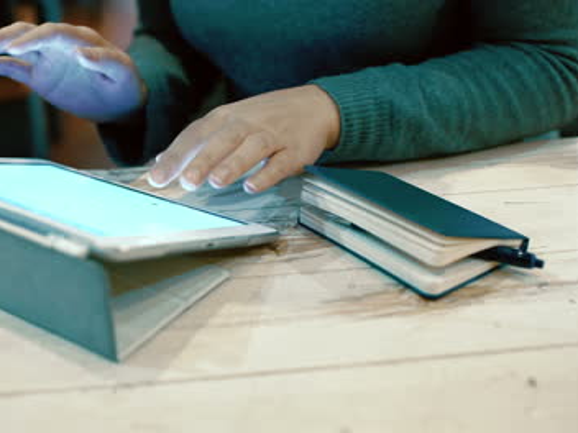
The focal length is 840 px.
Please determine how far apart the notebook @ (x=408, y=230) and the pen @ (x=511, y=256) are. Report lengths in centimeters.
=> approximately 6.5 centimetres
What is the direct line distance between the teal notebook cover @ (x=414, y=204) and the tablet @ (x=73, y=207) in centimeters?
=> approximately 20.6 centimetres
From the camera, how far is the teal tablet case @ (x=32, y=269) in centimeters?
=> approximately 43.7 centimetres
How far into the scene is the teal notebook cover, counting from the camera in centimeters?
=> approximately 51.5 centimetres
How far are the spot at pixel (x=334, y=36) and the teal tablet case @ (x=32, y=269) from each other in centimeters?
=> approximately 41.7 centimetres
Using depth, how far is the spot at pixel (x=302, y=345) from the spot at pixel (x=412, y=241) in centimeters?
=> approximately 9.3 centimetres
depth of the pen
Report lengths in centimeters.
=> approximately 49.5 centimetres
